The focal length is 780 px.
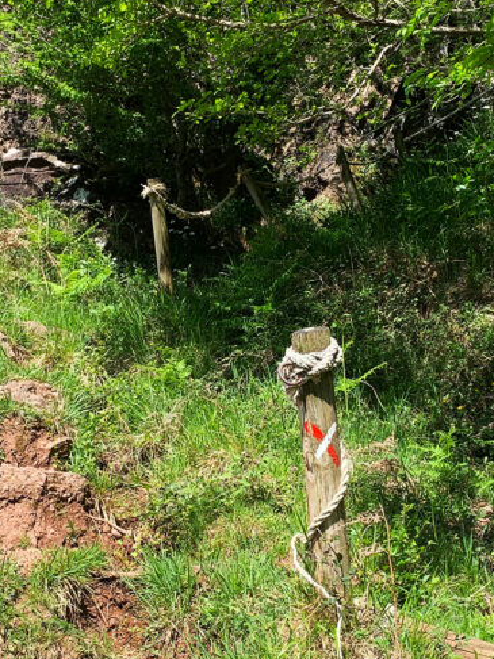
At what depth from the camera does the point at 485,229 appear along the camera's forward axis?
6.65m

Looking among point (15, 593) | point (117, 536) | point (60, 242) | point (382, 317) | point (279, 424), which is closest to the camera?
point (15, 593)

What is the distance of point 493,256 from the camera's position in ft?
21.4

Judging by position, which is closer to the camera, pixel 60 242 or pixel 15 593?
pixel 15 593

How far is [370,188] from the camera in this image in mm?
8349

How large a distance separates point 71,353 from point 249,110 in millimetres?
2359

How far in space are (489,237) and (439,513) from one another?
3.07m

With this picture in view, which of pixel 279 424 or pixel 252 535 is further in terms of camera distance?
pixel 279 424

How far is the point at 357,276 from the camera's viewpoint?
6.81m

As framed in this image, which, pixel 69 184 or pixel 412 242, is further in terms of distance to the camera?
pixel 69 184

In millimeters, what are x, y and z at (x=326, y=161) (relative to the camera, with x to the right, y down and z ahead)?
(945, -1964, 9114)

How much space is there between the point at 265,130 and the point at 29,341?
8.40 ft

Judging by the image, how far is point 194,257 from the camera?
26.5 feet

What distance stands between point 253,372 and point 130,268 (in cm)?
221

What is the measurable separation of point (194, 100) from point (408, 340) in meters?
2.60

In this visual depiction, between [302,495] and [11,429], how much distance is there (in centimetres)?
179

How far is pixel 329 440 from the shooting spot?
9.73 feet

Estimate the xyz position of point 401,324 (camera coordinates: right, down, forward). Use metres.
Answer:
(1.25, -0.04, 6.22)

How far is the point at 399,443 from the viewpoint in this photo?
496 centimetres

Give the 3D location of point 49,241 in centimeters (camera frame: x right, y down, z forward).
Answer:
(-191, -85, 763)

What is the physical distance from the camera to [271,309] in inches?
251

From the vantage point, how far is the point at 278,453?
15.4ft

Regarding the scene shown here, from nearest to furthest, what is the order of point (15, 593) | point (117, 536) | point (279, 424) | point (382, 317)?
point (15, 593) → point (117, 536) → point (279, 424) → point (382, 317)
